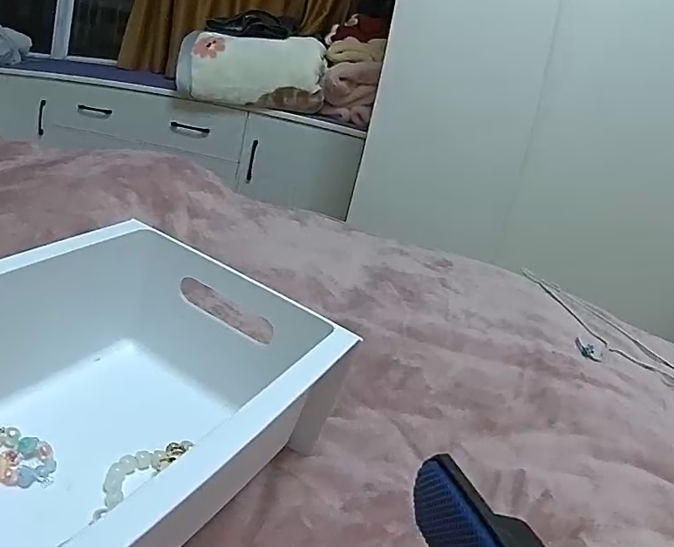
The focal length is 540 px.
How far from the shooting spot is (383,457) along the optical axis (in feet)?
1.235

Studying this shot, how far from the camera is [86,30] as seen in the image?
211.1 centimetres

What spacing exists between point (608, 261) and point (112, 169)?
125.6cm

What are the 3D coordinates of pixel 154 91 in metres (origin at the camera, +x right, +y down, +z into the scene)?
(-0.560, -0.601, 1.588)

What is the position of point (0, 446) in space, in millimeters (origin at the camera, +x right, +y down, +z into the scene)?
(-194, 102, 257)

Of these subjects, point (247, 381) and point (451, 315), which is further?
point (451, 315)

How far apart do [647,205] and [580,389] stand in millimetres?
994

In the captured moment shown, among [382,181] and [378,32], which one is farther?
[378,32]

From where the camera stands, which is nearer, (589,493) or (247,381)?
(247,381)

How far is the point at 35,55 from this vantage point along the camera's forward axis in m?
2.109

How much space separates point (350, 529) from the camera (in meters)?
0.306

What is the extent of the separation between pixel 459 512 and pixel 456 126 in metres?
1.230

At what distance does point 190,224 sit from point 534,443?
1.468ft

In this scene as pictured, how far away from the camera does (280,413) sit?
0.233 m

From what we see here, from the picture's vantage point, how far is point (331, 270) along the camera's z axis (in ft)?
2.101

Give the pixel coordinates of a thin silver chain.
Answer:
(628, 354)

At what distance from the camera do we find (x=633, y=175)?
1.248 meters

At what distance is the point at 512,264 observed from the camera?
4.433 ft
